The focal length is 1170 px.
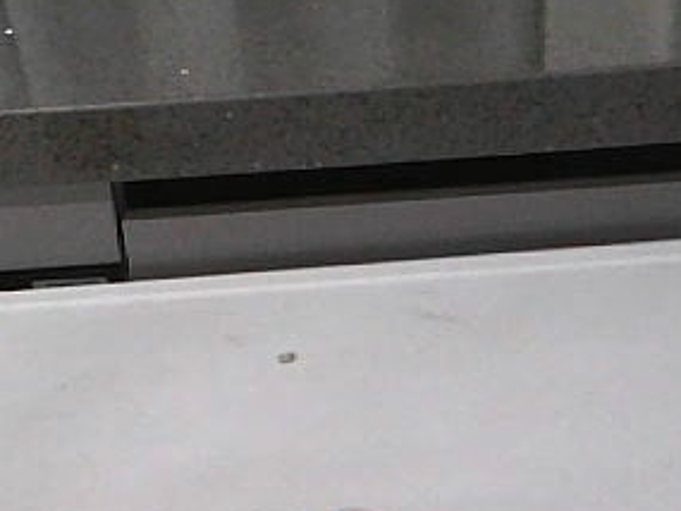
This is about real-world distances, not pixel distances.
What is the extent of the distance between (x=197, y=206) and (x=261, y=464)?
0.200m

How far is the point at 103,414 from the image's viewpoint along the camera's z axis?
488 mm

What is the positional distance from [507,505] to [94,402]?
184 mm

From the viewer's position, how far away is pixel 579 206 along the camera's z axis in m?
0.607

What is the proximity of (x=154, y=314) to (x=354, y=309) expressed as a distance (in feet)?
0.321

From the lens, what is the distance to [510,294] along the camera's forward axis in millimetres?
565

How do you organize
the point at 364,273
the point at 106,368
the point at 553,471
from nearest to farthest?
the point at 553,471, the point at 106,368, the point at 364,273

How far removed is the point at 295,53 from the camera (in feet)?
2.047

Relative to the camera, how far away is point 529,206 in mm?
606

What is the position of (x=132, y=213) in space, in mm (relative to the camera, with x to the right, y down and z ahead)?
(-108, -22, 610)

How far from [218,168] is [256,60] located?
0.076m

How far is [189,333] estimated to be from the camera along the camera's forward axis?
1.802 feet

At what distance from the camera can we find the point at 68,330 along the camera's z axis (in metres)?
0.559

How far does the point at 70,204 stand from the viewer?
59.4 cm

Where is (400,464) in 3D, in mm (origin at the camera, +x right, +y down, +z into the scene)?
(23, 79, 445)

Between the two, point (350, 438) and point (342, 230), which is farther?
point (342, 230)

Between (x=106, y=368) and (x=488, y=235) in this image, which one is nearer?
(x=106, y=368)

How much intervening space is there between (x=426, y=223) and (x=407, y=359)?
0.112 m

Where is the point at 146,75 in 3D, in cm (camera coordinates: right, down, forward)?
(-9.9, -9.2, 60.1)

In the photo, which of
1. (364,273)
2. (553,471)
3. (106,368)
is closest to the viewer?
(553,471)

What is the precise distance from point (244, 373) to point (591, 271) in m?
0.185

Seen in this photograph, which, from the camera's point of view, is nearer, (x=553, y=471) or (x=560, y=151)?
(x=553, y=471)

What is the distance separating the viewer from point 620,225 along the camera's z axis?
61.2 centimetres
